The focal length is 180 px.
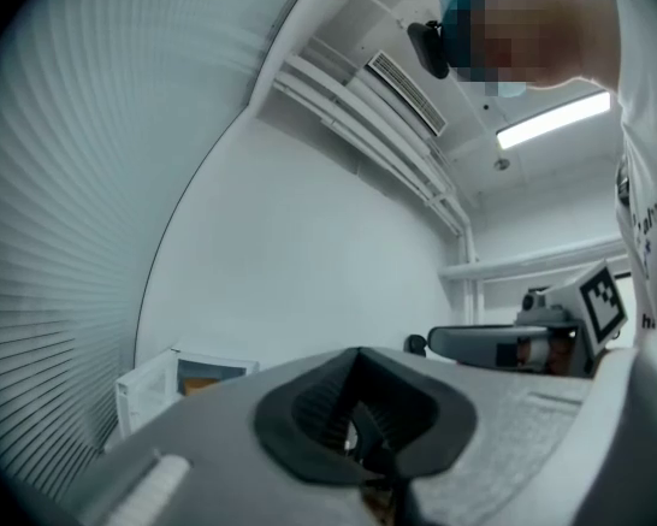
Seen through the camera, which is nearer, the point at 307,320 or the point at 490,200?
the point at 307,320

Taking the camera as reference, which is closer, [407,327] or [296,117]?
[296,117]

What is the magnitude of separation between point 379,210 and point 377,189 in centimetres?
27.9

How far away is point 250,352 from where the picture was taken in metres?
1.062

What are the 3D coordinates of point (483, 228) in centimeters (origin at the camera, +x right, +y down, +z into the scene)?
(260.7, -59.4, 241.7)

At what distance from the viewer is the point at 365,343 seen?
5.244ft

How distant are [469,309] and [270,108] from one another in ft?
12.329

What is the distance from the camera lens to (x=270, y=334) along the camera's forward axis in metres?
1.153

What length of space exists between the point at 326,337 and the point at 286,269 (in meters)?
0.620

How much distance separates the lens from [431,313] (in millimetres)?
2304

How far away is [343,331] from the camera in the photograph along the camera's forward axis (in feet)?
4.864

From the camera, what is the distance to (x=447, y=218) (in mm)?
2426

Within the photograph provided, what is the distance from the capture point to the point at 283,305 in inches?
48.83

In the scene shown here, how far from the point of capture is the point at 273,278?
1.233 metres

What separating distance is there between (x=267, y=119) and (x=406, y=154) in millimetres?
1393

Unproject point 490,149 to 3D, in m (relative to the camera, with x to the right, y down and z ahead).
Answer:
(2.116, -1.527, 1.617)

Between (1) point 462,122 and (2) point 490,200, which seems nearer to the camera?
(1) point 462,122
